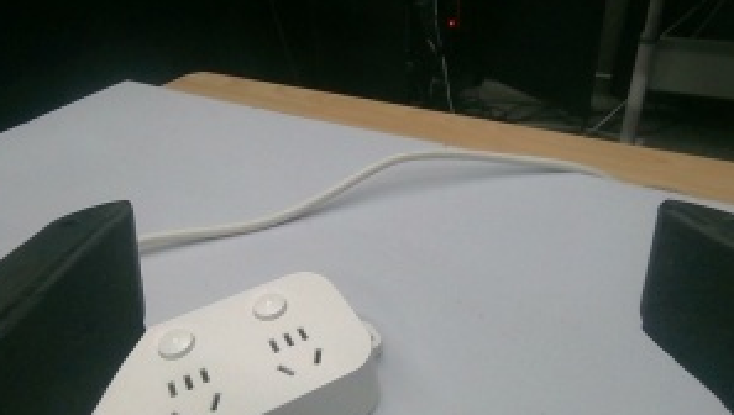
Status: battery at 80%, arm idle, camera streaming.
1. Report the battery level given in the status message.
80%
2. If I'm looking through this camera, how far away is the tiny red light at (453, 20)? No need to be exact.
2.0 meters.
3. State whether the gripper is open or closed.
open
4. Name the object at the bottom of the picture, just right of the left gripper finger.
a white power strip
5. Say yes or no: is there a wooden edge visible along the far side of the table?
yes
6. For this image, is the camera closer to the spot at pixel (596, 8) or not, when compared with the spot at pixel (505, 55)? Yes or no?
Yes.
